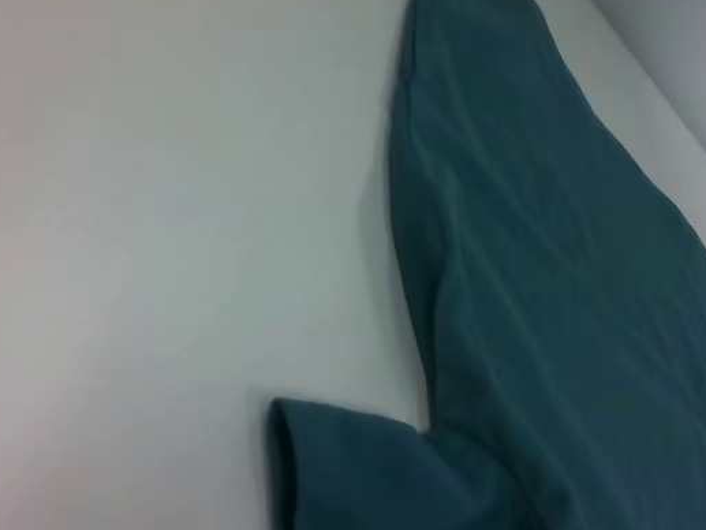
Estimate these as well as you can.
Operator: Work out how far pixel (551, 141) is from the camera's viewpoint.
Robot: Depth: 0.52 metres.
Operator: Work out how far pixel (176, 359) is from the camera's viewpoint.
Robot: Depth: 0.20 metres.
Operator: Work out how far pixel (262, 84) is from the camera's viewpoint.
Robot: Depth: 0.30 metres.
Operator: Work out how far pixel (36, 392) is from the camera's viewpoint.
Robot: Depth: 0.17 metres.
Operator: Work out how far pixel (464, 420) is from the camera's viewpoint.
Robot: Depth: 0.28 metres.
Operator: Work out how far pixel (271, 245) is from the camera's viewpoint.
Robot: Depth: 0.25 metres.
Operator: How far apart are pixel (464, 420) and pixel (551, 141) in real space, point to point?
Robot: Looks like 0.29 metres.
